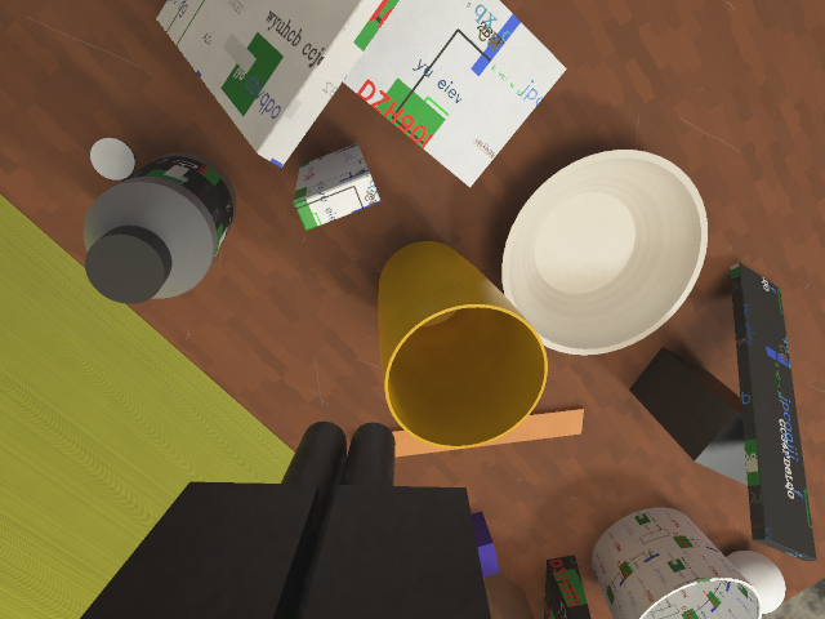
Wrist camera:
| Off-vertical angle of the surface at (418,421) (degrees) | 1 degree |
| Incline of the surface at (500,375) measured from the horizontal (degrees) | 87 degrees |
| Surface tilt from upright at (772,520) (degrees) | 41 degrees |
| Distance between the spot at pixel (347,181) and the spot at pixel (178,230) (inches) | 3 in |
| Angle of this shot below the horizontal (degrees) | 64 degrees |
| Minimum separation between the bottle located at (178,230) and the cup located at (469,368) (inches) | 4 in |
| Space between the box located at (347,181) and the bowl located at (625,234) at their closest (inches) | 4 in |
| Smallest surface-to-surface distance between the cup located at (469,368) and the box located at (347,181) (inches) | 2 in |
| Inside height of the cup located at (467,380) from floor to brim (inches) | 5 in |
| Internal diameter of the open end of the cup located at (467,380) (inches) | 3 in |
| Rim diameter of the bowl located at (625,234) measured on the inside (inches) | 5 in |
